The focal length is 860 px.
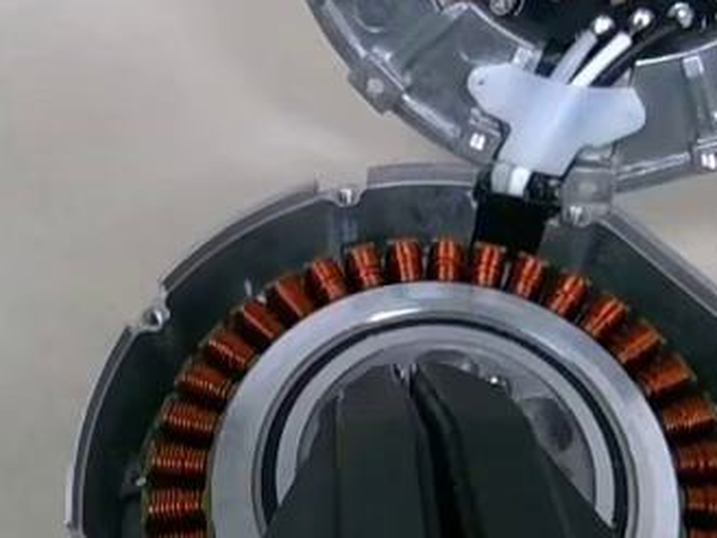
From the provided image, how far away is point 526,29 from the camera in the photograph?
120mm

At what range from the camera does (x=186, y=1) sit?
0.19 metres

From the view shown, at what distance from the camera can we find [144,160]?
16.7cm

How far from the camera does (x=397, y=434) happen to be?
0.256 feet

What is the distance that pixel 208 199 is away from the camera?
0.16 m

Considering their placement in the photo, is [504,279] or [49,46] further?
[49,46]

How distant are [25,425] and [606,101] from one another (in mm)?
101

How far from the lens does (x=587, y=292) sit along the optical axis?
12.7cm

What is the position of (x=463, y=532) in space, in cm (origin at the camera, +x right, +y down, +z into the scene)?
(0.8, 2.1, 6.7)

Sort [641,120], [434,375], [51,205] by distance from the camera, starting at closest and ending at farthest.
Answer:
[434,375]
[641,120]
[51,205]

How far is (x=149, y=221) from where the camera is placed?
0.16m

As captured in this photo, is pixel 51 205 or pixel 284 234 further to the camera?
pixel 51 205

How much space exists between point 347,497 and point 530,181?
0.226ft

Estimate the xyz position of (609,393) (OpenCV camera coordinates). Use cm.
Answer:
(3.3, 1.6, 11.5)

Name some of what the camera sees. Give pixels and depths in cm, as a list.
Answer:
- motor housing (269, 316): 12.2 cm
- lid (358, 14): 12.0 cm

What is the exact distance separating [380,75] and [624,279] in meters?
0.04

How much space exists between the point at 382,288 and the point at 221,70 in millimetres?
79

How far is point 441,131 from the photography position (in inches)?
4.94
